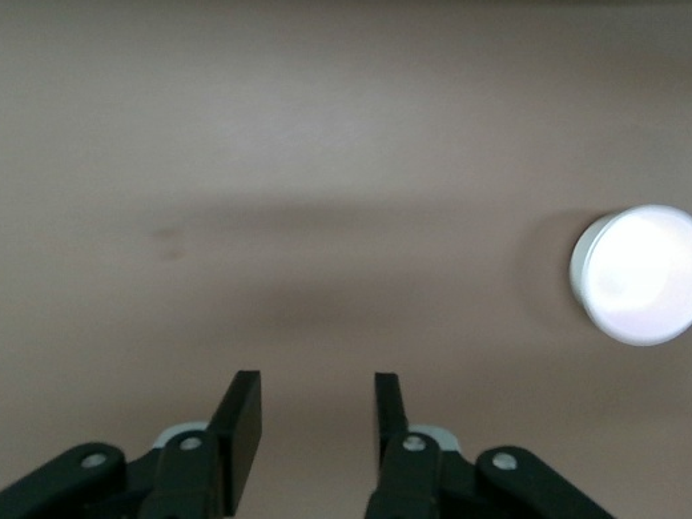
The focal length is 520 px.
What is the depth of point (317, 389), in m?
0.48
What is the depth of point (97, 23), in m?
0.44
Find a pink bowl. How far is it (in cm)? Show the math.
Position in the image: (643, 274)
Opposite edges: (625, 211), (664, 341)
Apparent size = sqrt((664 - 625)^2 + (341 - 211)^2) = 136 px
Real size ≈ 12.9 cm
Depth = focal length * real size / apparent size = 520 * 12.9 / 136 = 49.3 cm
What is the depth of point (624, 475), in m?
0.52
